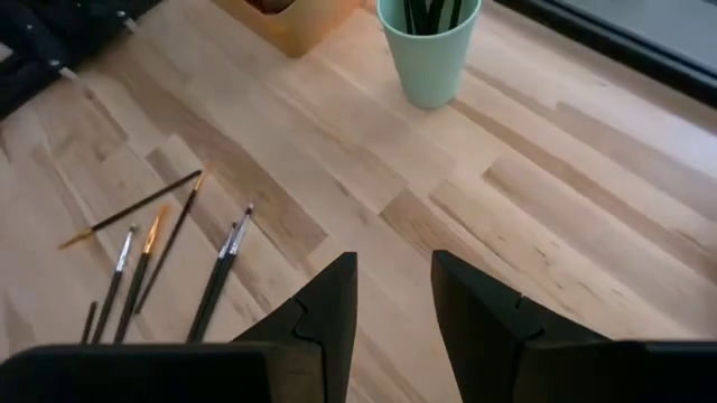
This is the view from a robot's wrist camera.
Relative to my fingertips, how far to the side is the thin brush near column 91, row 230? Left 30.5 cm.
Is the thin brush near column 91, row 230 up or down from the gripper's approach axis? Down.
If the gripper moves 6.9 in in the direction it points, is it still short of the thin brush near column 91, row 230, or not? Yes.
